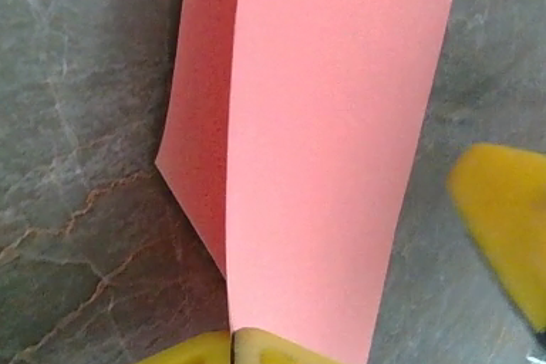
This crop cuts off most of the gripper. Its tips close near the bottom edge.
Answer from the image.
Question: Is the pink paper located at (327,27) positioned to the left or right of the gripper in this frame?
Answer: Right.

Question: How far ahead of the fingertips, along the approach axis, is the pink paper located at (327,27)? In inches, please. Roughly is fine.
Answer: Roughly 2in.

